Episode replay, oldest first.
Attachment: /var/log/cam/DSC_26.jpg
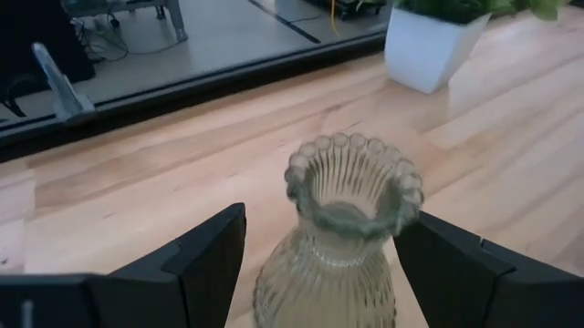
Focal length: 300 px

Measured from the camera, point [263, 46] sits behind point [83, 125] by 2230 millimeters.
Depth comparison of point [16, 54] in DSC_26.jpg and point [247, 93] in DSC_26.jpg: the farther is point [16, 54] in DSC_26.jpg.
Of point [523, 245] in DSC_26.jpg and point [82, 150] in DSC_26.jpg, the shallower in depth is point [523, 245] in DSC_26.jpg.
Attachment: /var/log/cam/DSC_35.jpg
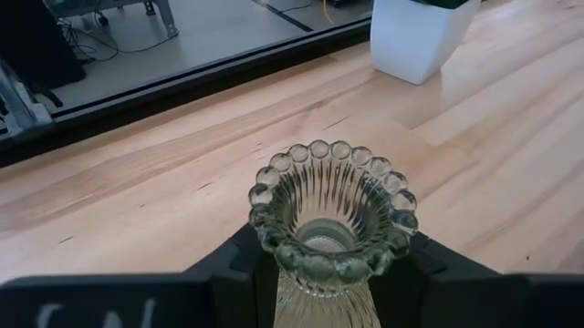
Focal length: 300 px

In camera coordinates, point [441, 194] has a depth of 174 millimeters.
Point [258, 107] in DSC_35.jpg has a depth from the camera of 232 millimeters.
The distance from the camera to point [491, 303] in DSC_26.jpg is 60 millimeters.
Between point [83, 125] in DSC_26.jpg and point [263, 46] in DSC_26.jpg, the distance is 2433 millimeters.
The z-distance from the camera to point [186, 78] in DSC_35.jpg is 247 millimeters.
